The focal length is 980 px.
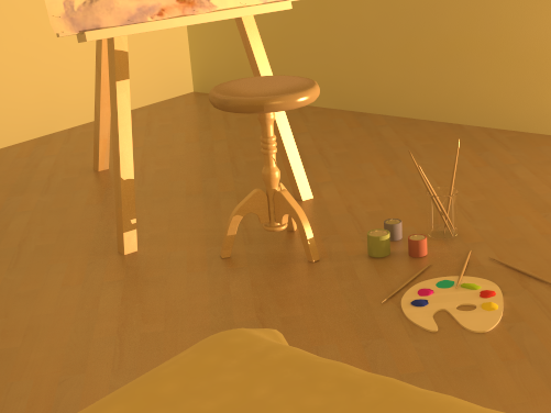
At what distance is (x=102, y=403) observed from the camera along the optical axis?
1532 millimetres

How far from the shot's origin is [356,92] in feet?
16.2

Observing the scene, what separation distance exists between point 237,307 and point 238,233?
24.1 inches

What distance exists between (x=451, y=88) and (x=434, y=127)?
204mm

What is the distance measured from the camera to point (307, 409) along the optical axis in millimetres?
1465

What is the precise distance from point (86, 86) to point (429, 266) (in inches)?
105

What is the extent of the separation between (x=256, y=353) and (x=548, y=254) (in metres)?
1.65

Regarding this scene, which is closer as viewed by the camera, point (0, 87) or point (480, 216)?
point (480, 216)

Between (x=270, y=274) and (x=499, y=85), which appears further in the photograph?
(x=499, y=85)

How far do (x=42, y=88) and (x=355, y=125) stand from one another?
1.56 meters

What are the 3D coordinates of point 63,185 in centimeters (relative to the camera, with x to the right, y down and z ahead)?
(-88, -9, 412)

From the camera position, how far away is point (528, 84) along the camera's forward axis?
430 centimetres

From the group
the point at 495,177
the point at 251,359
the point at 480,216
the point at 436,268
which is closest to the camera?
the point at 251,359

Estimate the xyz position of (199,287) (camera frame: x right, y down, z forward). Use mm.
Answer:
(-230, 247, 2999)

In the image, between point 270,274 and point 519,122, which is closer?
point 270,274

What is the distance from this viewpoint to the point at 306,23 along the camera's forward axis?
501 cm

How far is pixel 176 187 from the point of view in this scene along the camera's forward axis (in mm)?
3975

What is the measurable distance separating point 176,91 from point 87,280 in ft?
8.62

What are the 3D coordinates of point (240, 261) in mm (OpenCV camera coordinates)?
(-113, 180, 3167)

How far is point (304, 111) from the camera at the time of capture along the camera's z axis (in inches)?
199

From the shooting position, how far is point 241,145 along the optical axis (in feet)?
14.8

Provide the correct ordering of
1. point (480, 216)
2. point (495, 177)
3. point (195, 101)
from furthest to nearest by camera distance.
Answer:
point (195, 101) → point (495, 177) → point (480, 216)

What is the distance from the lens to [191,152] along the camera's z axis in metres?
4.46
